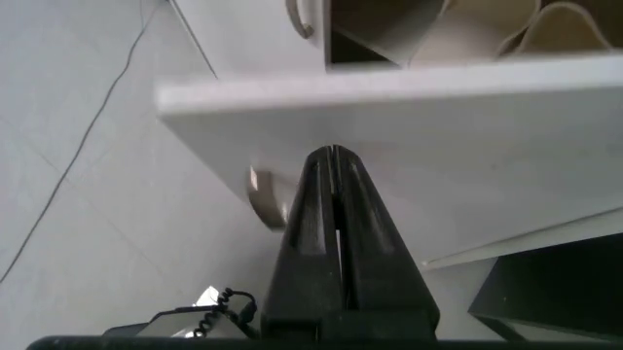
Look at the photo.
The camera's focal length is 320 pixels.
Find the depth of the spot at column 56, row 329.
[1] 189 cm [2] 407 cm [3] 88 cm [4] 876 cm
-> 3
How far off is the spot at column 172, row 145 from whoever took this picture?
[1] 100 cm [2] 374 cm [3] 52 cm [4] 193 cm
-> 1
Camera-to-spot at column 238, row 285 range?
[1] 83 cm [2] 45 cm
-> 1
dist the spot at column 172, row 145 to the spot at column 238, row 285?
[1] 88 cm [2] 49 cm [3] 15 cm [4] 27 cm
-> 2
